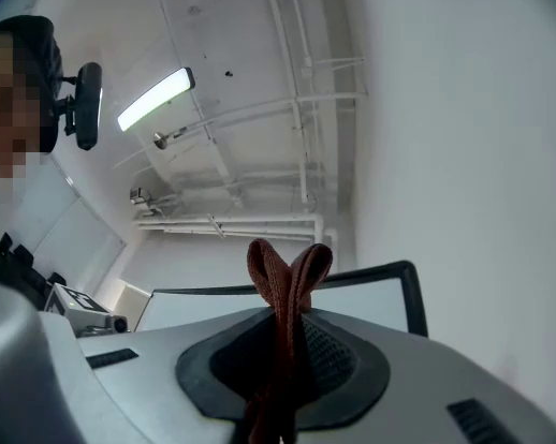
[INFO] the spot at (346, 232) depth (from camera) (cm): 195
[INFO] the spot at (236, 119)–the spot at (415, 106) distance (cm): 205
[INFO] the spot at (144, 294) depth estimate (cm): 199
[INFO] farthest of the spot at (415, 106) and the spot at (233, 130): spot at (233, 130)
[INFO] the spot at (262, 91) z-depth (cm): 163
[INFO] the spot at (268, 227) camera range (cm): 194
